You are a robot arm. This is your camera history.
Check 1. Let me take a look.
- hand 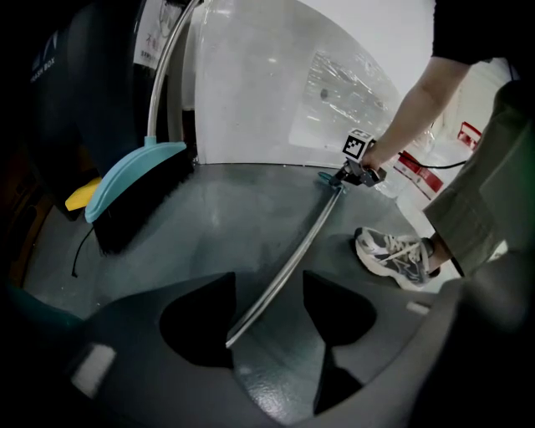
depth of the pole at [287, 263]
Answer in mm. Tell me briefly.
201mm.
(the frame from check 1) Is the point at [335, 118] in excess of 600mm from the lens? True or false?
False.
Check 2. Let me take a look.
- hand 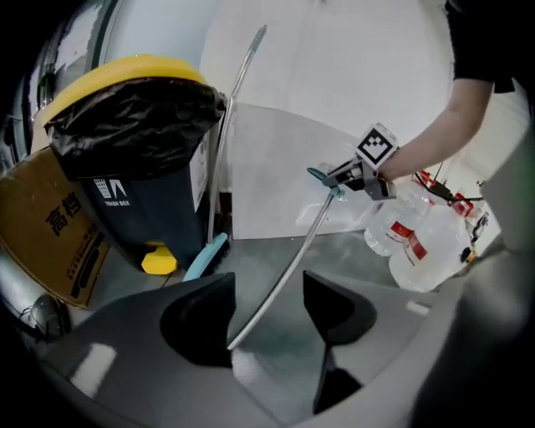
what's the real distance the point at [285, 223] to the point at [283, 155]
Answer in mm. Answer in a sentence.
That's roughly 302mm.
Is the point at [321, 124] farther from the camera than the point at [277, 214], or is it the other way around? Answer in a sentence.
It's the point at [277, 214].
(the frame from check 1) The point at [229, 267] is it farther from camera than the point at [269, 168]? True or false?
False.
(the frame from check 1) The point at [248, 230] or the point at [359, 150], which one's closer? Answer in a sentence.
The point at [248, 230] is the nearer one.
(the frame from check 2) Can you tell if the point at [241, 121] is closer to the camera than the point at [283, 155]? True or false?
True.
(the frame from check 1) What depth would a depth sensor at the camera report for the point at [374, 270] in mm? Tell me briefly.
Roughly 209mm.
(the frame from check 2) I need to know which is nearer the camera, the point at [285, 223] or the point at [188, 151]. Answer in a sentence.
The point at [188, 151] is closer to the camera.
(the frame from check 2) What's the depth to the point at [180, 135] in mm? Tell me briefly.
About 155mm.
